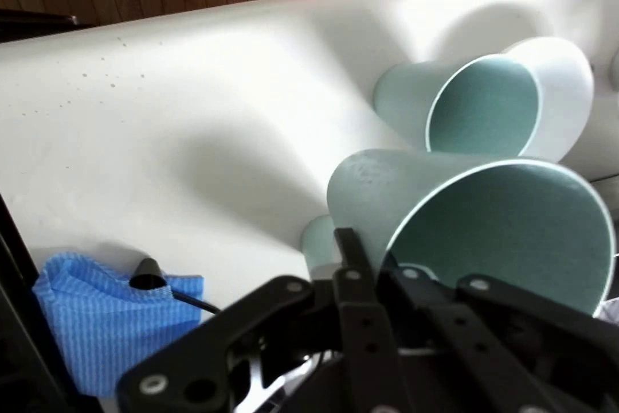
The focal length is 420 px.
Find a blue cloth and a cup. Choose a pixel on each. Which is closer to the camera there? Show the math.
Blue cloth: pixel (114, 322), depth ~ 42.5 cm
Cup: pixel (501, 105), depth ~ 32.4 cm
Comparison: 32.4 < 42.5
Closer to the camera: cup
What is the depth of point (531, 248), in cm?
17.9
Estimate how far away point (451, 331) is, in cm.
9.4
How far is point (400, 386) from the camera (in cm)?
7.6
